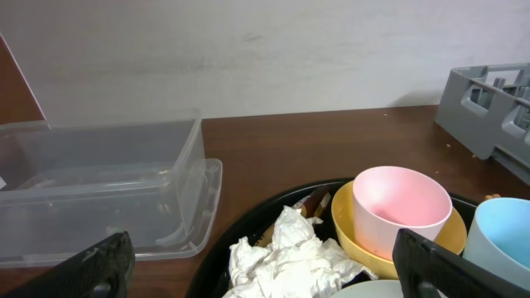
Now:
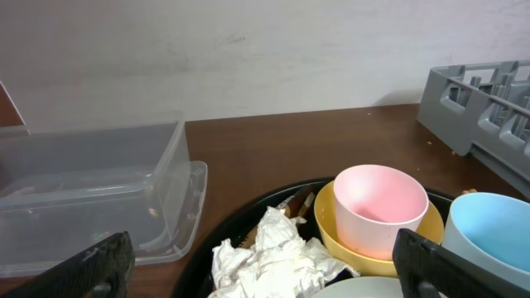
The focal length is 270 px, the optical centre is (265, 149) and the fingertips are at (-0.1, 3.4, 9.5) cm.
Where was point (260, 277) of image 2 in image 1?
[277, 276]
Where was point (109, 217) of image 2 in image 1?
[127, 212]
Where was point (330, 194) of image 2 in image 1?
[348, 195]
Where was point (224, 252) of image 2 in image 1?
[242, 249]
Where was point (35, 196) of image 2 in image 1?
[55, 189]
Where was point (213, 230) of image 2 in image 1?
[228, 228]
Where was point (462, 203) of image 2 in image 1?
[487, 208]
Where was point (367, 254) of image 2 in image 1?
[386, 257]
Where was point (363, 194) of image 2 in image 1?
[383, 196]
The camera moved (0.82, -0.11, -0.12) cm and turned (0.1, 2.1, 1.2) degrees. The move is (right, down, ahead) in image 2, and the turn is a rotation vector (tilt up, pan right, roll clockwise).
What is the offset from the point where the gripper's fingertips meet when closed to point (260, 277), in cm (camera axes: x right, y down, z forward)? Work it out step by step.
In image 1: (277, 276)
Lens distortion: small
Corrected for the turn = (277, 276) rotated by (-0.1, -2.1, -1.2) degrees = (270, 276)
Shift in x = 270 - 260 = 10 px
Pixels from centre = 270 - 265 = 5 px
Depth = (focal length * move right - pixels from centre * move ahead) / shift = (270 * 0.82 - 5 * (-0.12)) / 10 = (221.4 - (-0.6)) / 10 = 222 / 10 = 22.2 cm
Right of the camera = (x - centre x) * depth / focal length = (260 - 265) * 22.2 / 270 = -0.4 cm
Down from the camera = (y - centre y) * depth / focal length = (277 - 149) * 22.2 / 270 = 10.5 cm
From the fingertips = (right, down, depth) - fingertips = (-0.4, 10.5, 22.2) - (-0.1, 3.4, 9.5) = (-0.3, 7.1, 12.7) cm
Would the fingertips close on that exact spot? no
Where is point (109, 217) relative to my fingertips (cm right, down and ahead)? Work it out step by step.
In image 1: (127, 212)
Lens distortion: small
Corrected for the turn = (127, 212) rotated by (-0.1, -2.1, -1.2) degrees = (116, 217)
Shift in x = 116 - 109 = 7 px, too small to triangulate
Depth by eye ~ 26.6 cm
Right of the camera ~ -15.6 cm
Down from the camera ~ 6.7 cm
From the fingertips = (right, down, depth) - fingertips = (-15.6, 6.7, 26.6) - (-0.1, 3.4, 9.5) = (-15.5, 3.3, 17.1) cm
Would the fingertips close on that exact spot? no
